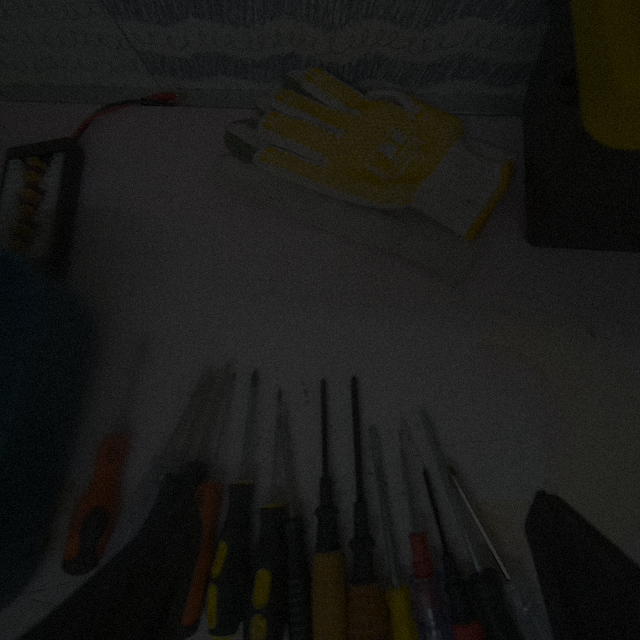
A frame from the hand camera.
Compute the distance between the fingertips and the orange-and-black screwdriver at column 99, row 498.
Around 25.2 cm
